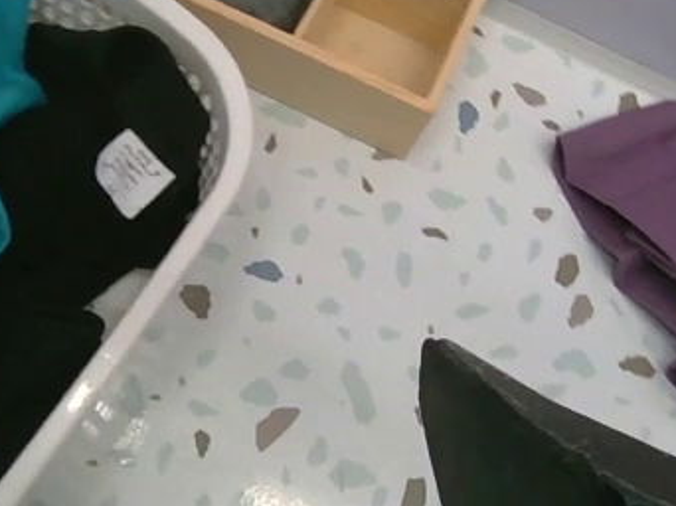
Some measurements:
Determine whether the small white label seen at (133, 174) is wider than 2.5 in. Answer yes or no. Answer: no
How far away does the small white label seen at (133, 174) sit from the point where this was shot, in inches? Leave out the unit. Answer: 13.1
